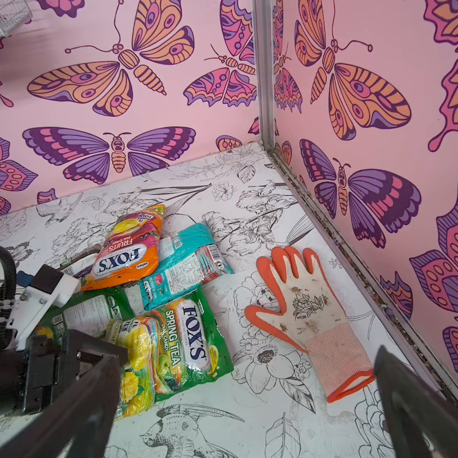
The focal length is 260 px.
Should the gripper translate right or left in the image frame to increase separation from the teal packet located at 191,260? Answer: right
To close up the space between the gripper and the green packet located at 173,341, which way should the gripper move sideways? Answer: left
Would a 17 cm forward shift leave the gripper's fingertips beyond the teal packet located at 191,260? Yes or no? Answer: no
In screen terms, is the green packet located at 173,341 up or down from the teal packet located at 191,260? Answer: down
